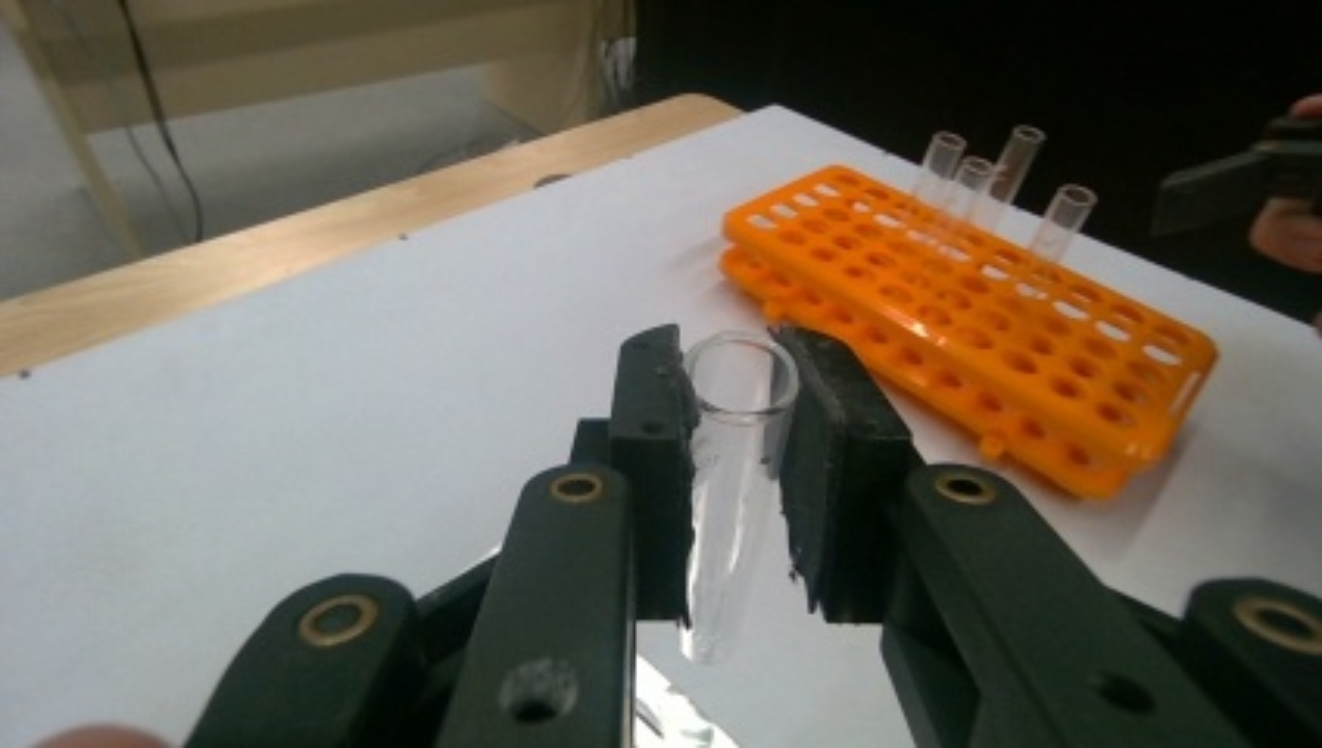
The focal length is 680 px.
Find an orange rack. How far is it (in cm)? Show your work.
Pixel: (1067, 372)
Edges: (727, 221), (1172, 432)
Size in the image = sqrt((1172 - 727)^2 + (432 - 221)^2) = 492 px
Real size: about 23.7 cm
Depth = focal length * real size / size in the image = 680 * 23.7 / 492 = 32.8 cm
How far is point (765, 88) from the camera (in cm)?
137.6
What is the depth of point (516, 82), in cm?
207.5
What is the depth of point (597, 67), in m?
1.788
